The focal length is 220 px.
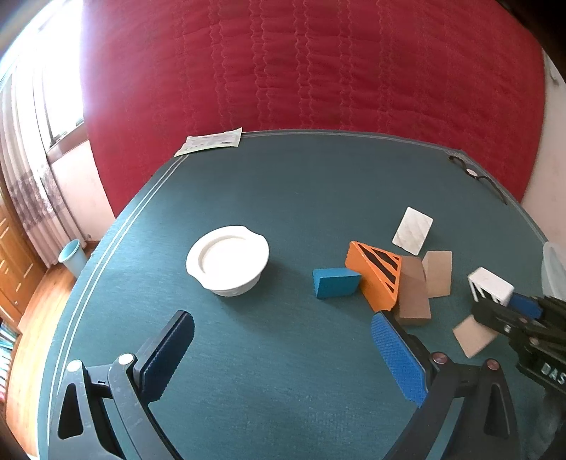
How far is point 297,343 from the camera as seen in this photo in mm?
135

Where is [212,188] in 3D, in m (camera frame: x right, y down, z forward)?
(-0.098, -0.082, 0.281)

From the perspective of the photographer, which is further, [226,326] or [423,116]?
[423,116]

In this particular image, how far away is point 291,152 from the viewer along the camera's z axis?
0.354 metres

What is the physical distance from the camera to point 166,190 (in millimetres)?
292

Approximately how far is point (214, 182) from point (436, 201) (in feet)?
1.042

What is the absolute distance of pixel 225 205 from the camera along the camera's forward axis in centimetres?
25.0

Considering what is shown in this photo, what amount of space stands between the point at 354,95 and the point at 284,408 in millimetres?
571

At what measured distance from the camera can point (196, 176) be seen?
0.314 m

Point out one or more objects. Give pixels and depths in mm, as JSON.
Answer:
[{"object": "blue block", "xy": [334, 282], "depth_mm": 144}, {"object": "green table", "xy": [283, 198], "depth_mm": 252}, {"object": "orange wedge", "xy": [377, 280], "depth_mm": 135}, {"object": "white bowl", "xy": [228, 260], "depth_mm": 162}]

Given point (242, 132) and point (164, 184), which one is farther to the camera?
point (242, 132)

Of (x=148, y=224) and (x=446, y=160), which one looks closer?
(x=148, y=224)

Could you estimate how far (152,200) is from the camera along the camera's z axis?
27.5 cm

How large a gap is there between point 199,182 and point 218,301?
21.0 centimetres

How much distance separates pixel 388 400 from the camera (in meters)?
0.100

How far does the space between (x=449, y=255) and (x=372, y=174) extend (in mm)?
187

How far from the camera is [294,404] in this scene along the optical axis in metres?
0.106

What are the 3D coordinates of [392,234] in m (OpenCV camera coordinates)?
(0.109, -0.014, 0.202)
